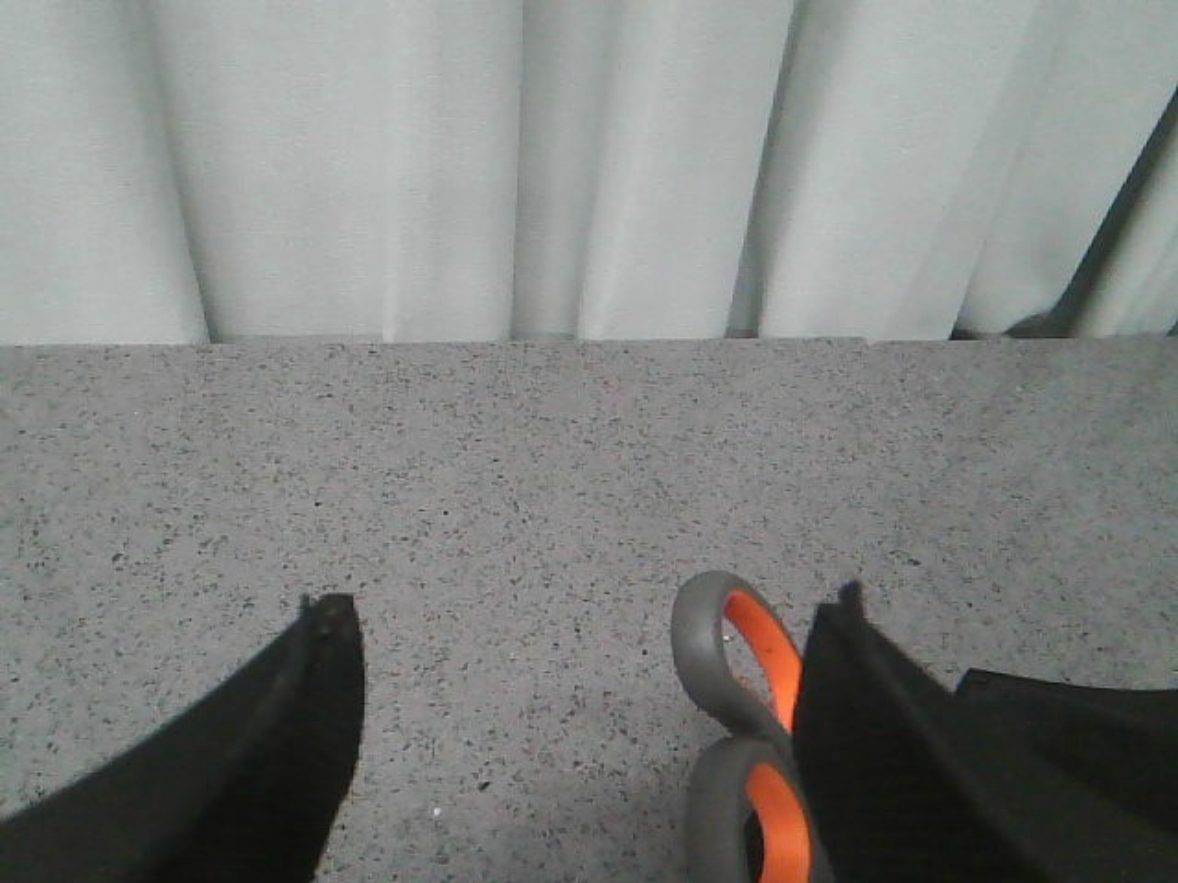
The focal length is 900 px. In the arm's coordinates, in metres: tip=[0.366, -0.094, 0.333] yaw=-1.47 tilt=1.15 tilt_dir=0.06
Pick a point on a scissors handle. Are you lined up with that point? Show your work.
Scissors handle: pixel (718, 596)
Where the gripper would land if lowered vertically: below the image
Gap right in the image ≈ 0.036 m
Gap up in the image ≈ 0.053 m
Image right, in the arm's axes = (cos(yaw), sin(yaw)) = (cos(-1.47), sin(-1.47)) = (0.101, -0.995)
Image up, in the arm's axes = (-sin(yaw), cos(yaw)) = (0.995, 0.101)
Move = gap right × image right + gap up × image up = 0.036 × (0.101, -0.995) + 0.053 × (0.995, 0.101) = (0.056, -0.030) m
Goal = tip + move = (0.366, -0.094) + (0.056, -0.030) = (0.422, -0.124) m
Distance to move = √(0.056² + (-0.030)²) = 0.064 m
Lined up (within 0.02 m)? 0.064 ≥ 0.02, so no
